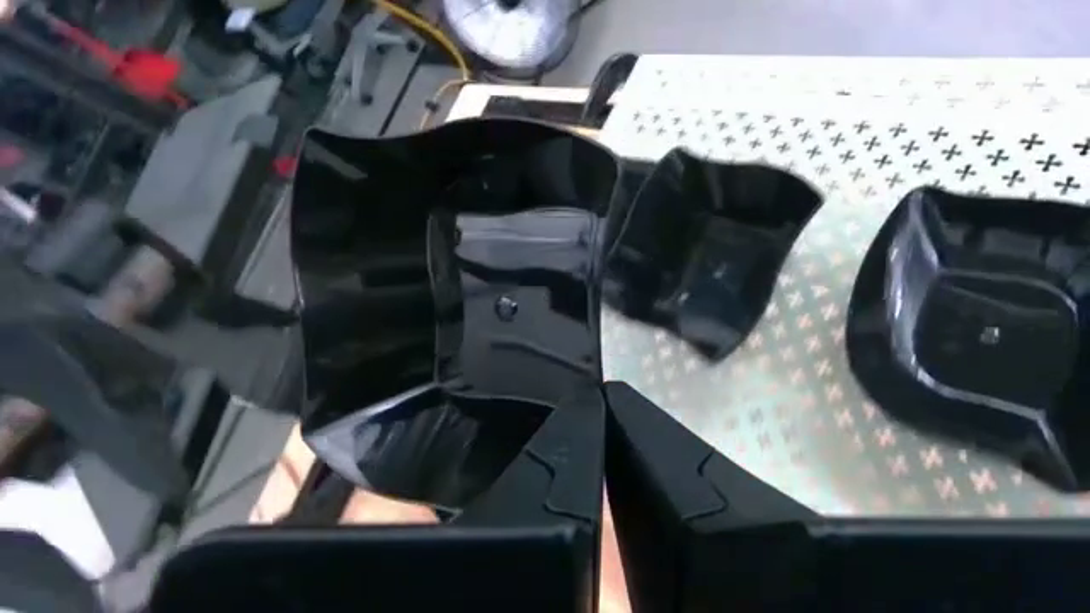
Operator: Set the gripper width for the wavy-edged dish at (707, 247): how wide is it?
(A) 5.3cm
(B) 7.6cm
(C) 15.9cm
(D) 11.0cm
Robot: B
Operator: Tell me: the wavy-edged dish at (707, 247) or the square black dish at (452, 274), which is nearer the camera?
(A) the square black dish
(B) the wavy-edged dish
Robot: A
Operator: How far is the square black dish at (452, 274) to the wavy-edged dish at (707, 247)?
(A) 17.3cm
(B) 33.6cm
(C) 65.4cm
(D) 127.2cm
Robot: A
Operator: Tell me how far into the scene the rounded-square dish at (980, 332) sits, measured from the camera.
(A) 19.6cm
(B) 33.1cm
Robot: A
